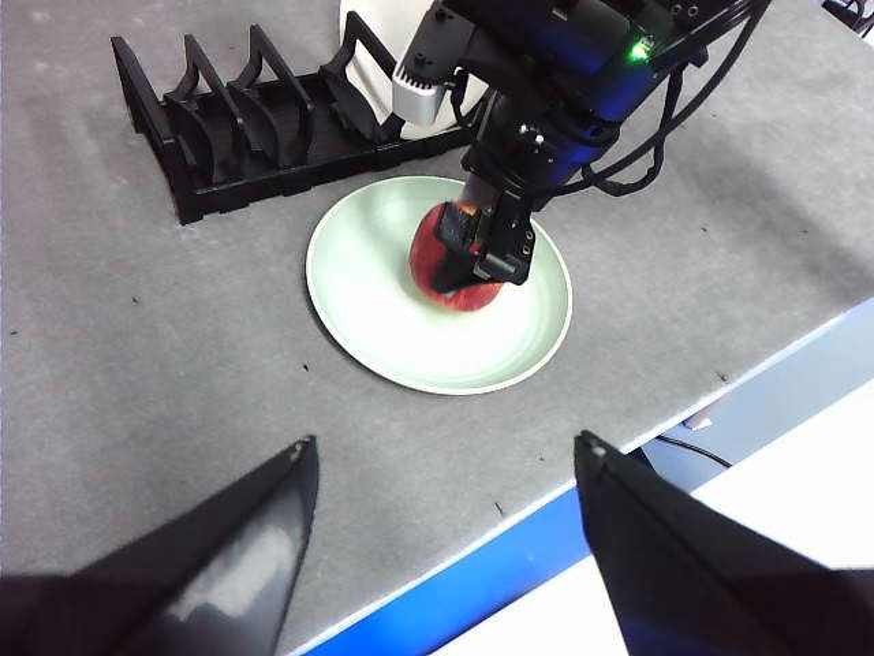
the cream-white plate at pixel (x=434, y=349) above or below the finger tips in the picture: above
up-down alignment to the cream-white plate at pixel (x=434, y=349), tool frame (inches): down 4
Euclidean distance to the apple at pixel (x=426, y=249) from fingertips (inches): 12
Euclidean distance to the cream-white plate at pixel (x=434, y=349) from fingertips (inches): 12
